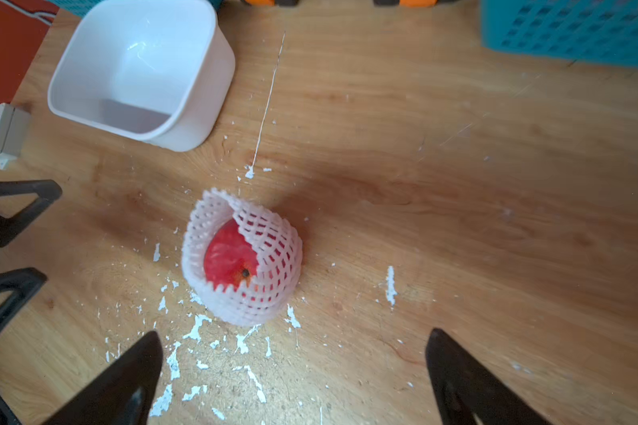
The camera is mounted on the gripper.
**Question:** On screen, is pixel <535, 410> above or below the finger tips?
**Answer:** below

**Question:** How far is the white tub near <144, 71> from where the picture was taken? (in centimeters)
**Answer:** 40.1 cm

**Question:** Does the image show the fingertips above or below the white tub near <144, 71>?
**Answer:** below

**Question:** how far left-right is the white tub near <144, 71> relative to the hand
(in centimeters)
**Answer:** 22.8 cm left

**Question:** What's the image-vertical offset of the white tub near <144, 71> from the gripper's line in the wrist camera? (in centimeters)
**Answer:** 5.8 cm up

